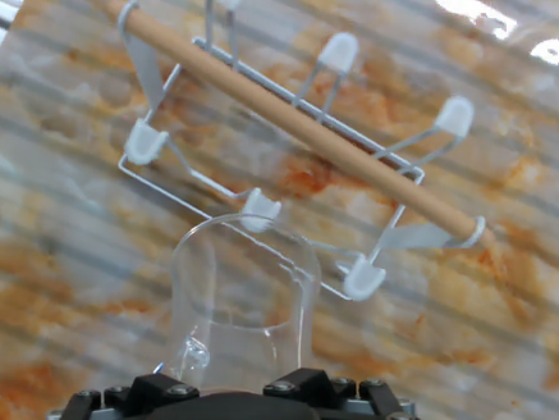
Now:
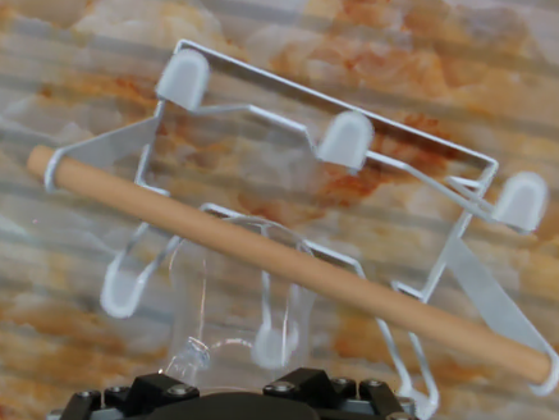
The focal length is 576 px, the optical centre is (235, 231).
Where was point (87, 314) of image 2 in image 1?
[46, 256]
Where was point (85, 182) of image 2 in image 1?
[151, 24]
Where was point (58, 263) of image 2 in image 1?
[33, 202]
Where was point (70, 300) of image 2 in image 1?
[34, 239]
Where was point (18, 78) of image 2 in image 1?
[51, 38]
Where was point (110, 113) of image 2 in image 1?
[121, 82]
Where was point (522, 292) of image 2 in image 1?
[430, 298]
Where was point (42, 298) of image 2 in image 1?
[6, 234]
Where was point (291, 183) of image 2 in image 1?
[258, 171]
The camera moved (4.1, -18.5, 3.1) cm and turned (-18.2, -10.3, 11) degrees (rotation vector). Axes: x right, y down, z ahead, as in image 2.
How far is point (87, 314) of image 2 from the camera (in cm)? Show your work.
Same point in image 1: (46, 256)
Lens distortion: small
With the camera's turn undone = (46, 256) rotated by (18.2, 10.3, -11) degrees = (142, 99)
Disparity in y = 99 - 314 = -215 px
Pixels from centre = 99 - 231 = -132 px
Depth = (focal length · move down - pixels from centre · move ahead) / disparity = (576 · (-18.5) - (-132) · 3.1) / (-215) = (-10656 - (-409.2)) / (-215) = -10246.8 / (-215) = 47.7 cm
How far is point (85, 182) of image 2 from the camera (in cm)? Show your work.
Same point in image 1: (151, 24)
Lens distortion: small
With the camera's turn undone = (151, 24) rotated by (18.2, 10.3, -11) degrees = (186, -196)
Disparity in y = -196 - 182 = -378 px
Pixels from centre = -196 - 231 = -427 px
Depth = (focal length · move down - pixels from centre · move ahead) / disparity = (576 · (-18.5) - (-427) · 3.1) / (-378) = (-10656 - (-1323.7)) / (-378) = -9332.3 / (-378) = 24.7 cm
